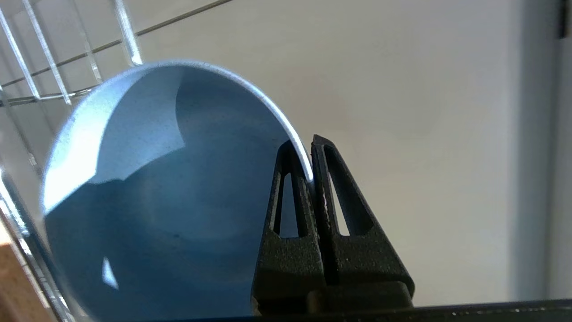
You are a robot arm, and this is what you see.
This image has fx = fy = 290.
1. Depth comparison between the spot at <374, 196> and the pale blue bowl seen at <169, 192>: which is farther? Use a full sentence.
Between the spot at <374, 196> and the pale blue bowl seen at <169, 192>, the more distant from the lens is the spot at <374, 196>.
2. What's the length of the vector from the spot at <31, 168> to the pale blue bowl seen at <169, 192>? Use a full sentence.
Measured in 3D, the distance from the spot at <31, 168> to the pale blue bowl seen at <169, 192> is 393 mm.
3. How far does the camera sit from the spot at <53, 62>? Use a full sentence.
In camera coordinates, the spot at <53, 62> has a depth of 326 mm.
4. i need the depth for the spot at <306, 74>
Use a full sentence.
In camera coordinates, the spot at <306, 74> has a depth of 230 mm.
